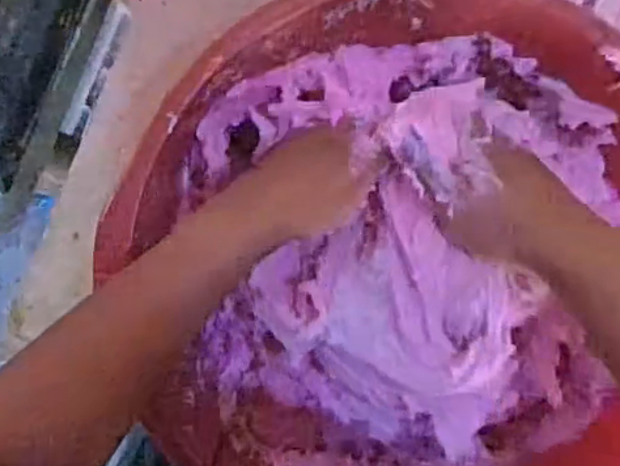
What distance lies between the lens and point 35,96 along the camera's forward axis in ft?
3.361

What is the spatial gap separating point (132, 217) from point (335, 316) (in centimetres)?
14.9

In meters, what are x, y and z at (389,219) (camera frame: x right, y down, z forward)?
(0.047, -0.009, 0.495)

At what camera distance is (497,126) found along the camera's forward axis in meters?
0.518

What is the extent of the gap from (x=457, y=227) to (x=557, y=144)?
0.444 feet

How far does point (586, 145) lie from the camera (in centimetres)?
55.0

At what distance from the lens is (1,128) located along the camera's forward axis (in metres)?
0.997

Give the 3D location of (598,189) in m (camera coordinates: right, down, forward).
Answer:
(0.192, -0.030, 0.547)

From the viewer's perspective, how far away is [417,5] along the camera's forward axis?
1.660 feet

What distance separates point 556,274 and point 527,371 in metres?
0.112

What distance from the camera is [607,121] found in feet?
1.736

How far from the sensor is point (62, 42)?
1.023 metres

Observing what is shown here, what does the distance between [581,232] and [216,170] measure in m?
0.239

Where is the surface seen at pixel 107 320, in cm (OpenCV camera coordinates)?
(-12.1, 5.2, 42.6)

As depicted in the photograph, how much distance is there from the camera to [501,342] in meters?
0.479

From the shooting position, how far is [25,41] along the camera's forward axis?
983 millimetres
